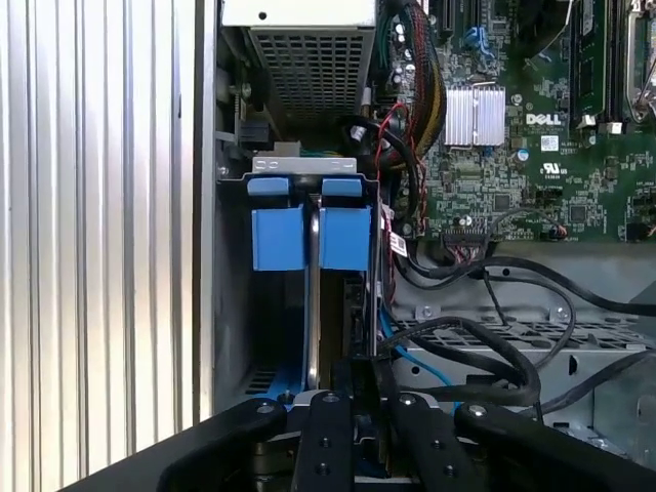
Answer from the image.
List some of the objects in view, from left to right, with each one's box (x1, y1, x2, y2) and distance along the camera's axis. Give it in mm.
1. corrugated metal panel: [0, 0, 197, 492]; 328 mm
2. silver heatsink: [222, 0, 377, 126]; 190 mm
3. green motherboard: [405, 0, 656, 242]; 308 mm
4. silver heatsink: [444, 86, 506, 147]; 301 mm

